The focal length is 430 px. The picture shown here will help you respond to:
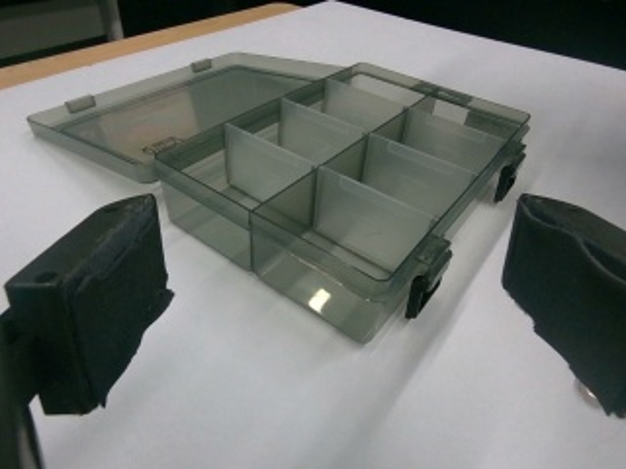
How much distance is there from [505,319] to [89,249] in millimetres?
183

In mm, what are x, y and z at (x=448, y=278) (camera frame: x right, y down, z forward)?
(69, 22, 216)

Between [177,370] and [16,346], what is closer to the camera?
[16,346]

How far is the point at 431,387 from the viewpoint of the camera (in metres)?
0.17

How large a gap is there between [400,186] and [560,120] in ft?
0.74

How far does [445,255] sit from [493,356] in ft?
0.16

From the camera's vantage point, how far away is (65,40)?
1571mm

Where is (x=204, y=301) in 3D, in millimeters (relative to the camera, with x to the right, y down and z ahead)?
(-49, 31, 192)

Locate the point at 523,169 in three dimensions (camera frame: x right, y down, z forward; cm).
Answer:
(15.0, -4.7, 30.6)

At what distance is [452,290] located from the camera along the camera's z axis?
210 millimetres

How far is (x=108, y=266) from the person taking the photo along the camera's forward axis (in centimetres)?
7.3

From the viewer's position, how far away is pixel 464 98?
296mm

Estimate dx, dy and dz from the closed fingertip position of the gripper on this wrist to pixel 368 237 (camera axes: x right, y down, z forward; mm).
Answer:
(20, -1, 99)

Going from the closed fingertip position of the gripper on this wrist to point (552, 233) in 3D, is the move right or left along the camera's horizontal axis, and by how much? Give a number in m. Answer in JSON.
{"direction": "right", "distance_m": 0.039}

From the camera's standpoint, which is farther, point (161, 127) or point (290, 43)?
point (290, 43)

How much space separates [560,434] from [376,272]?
0.10m

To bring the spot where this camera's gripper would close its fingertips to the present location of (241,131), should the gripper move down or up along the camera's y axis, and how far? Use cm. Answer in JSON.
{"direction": "up", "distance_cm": 5.7}

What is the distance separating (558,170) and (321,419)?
25.7cm

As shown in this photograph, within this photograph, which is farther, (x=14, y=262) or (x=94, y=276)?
(x=14, y=262)

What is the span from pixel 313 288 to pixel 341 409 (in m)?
0.05

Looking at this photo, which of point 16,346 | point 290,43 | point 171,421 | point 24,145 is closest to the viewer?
point 16,346

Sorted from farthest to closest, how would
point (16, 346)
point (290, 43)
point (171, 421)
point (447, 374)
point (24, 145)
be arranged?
1. point (290, 43)
2. point (24, 145)
3. point (447, 374)
4. point (171, 421)
5. point (16, 346)

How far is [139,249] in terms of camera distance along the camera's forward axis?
0.08 m

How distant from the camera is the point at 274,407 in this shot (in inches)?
6.18

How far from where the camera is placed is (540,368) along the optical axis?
179 millimetres

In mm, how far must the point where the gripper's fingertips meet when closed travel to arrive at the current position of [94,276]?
61

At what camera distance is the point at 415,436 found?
15.3 centimetres
